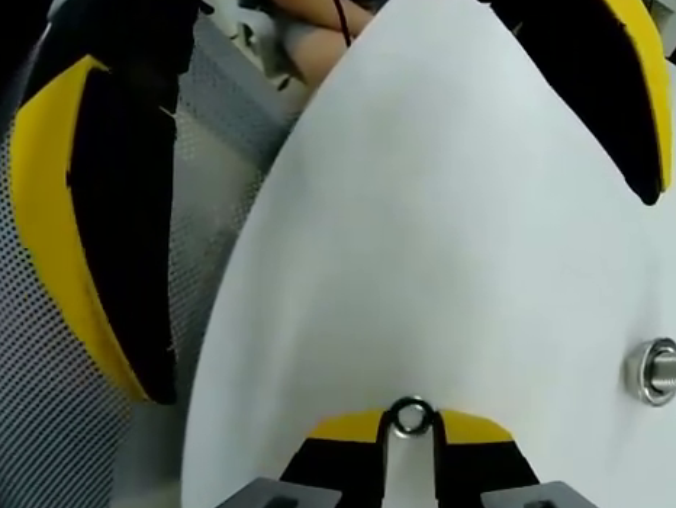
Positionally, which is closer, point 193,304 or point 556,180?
point 556,180

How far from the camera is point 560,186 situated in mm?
130

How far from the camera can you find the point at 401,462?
0.107m

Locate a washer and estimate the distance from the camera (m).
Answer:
(412, 418), 0.112 m

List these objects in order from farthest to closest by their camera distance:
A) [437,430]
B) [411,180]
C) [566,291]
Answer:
[411,180]
[566,291]
[437,430]

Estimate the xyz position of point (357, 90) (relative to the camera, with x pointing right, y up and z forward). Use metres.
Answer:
(0.008, 0.104, 0.178)

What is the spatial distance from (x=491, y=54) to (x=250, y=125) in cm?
17.5

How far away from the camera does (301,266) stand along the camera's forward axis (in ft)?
0.477

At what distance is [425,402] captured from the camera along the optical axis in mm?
113

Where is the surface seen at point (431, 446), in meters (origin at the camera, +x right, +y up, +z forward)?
(0.036, -0.081, 0.107)

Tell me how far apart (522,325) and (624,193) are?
111 mm

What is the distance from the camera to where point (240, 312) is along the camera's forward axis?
14.5cm

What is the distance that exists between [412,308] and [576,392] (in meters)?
0.089

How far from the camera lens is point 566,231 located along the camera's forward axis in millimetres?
122

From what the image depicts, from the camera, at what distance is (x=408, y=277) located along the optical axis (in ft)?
0.435

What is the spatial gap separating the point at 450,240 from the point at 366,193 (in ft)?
0.154

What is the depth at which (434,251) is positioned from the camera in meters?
0.134
